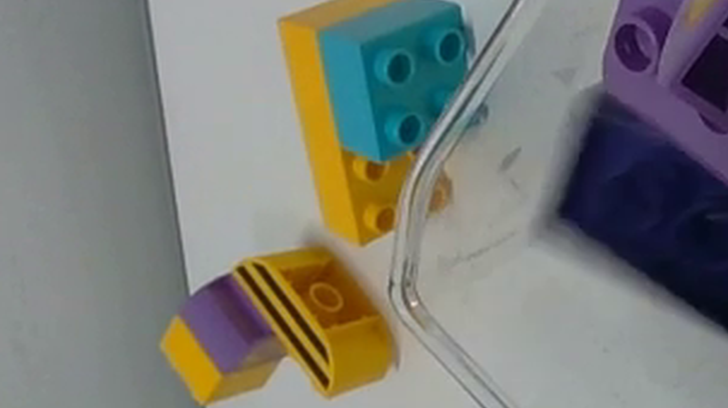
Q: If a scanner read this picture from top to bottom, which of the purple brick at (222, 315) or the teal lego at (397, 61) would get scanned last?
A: the purple brick
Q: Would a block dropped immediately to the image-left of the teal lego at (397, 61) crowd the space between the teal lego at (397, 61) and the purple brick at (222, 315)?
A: yes
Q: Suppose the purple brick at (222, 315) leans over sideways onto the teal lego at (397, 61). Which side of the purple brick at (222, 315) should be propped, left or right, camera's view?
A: right
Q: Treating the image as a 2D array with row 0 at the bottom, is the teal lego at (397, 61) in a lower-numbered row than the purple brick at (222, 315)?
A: no
